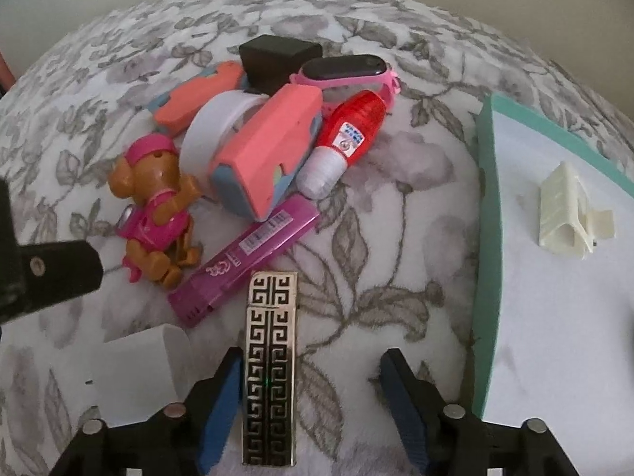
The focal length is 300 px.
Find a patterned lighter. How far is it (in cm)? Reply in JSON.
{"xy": [270, 341], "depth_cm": 11.0}
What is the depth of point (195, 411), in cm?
7.6
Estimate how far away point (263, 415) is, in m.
0.10
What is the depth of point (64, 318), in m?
0.13
